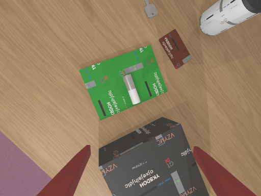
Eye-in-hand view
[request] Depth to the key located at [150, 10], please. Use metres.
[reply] about 0.351 m
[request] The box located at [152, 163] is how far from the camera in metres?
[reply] about 0.274 m
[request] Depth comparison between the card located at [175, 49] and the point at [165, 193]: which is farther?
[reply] the card located at [175, 49]
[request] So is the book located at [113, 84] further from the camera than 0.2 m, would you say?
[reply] yes
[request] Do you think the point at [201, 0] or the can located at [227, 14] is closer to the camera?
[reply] the can located at [227, 14]
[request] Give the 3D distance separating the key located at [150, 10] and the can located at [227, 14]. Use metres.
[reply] about 0.163 m
